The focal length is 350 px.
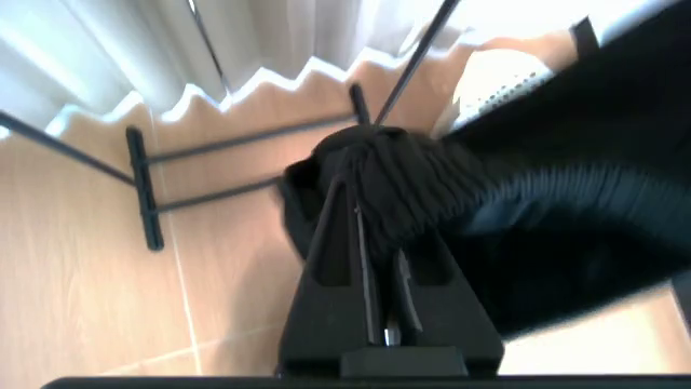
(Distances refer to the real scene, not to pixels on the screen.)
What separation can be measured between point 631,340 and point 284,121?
1.44 metres

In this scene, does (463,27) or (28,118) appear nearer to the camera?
(28,118)

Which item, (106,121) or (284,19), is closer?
(284,19)

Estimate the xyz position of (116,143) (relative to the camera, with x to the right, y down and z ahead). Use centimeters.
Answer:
(-73.3, -16.4, 113.1)

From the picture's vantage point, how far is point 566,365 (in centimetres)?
117.8

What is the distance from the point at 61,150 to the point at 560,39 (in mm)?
1753

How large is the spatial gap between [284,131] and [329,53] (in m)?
0.30

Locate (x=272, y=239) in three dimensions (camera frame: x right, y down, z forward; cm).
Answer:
(-23.0, 14.6, 114.9)

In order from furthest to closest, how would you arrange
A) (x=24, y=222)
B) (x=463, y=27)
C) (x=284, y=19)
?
(x=463, y=27)
(x=24, y=222)
(x=284, y=19)

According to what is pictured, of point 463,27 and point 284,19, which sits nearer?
point 284,19

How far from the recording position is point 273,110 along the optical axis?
1.23 metres

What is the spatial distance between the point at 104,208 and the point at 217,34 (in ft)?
2.15

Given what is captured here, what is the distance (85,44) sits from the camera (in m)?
0.82

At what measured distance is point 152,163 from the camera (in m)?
1.14

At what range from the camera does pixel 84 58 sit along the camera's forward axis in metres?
0.87

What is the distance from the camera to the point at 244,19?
915 millimetres

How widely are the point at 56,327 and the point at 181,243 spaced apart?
40.9 centimetres

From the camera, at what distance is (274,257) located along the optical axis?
1139 millimetres

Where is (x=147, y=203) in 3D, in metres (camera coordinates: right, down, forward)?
(-0.604, 0.029, 1.083)

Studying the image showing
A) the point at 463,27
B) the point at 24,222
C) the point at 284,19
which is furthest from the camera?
the point at 463,27

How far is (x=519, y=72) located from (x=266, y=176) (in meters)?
0.86

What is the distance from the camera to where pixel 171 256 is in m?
1.09

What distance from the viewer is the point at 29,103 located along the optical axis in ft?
3.26
